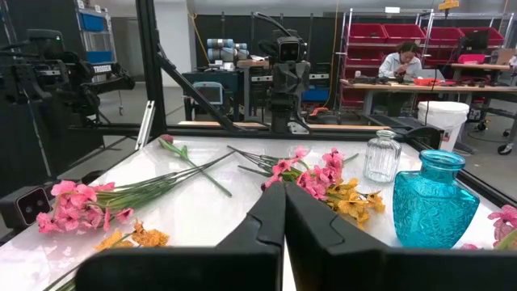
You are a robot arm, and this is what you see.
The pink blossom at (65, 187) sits 34 cm from the camera.
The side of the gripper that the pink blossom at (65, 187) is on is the left.
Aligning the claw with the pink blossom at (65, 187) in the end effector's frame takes 27 cm to the left and 12 cm down.
